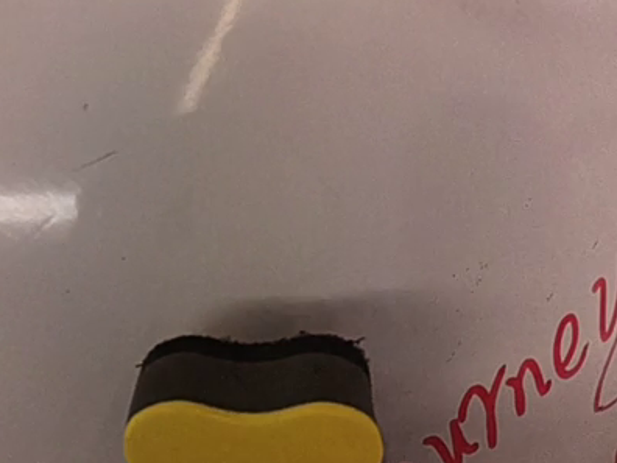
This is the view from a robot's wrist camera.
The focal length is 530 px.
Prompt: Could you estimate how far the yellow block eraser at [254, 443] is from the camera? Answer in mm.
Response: 70 millimetres.

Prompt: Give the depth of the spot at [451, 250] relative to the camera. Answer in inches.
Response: 4.9 inches.

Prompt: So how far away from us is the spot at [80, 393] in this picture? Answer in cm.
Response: 9.9 centimetres.

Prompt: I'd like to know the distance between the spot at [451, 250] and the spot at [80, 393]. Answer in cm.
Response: 8.9 centimetres.

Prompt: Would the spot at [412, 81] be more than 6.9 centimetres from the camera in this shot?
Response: Yep.

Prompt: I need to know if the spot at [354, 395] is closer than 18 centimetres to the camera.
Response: Yep.

